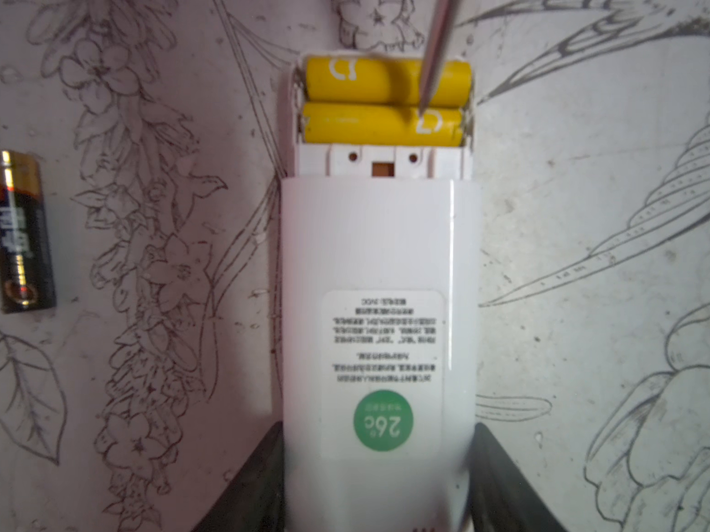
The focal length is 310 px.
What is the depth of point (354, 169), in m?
0.08
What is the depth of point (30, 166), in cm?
9.0
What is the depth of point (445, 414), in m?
0.08
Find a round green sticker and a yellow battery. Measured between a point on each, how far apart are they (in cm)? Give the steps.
Round green sticker: at (384, 415), depth ≈ 7.9 cm
Yellow battery: at (347, 124), depth ≈ 8.0 cm
Offset in the image plane ≈ 7.1 cm
Depth offset = 8.0 - 7.9 = 0.1 cm
Total distance = sqrt(offset in the image plane^2 + depth offset^2) = sqrt(7.1^2 + 0.1^2) = 7.1 cm
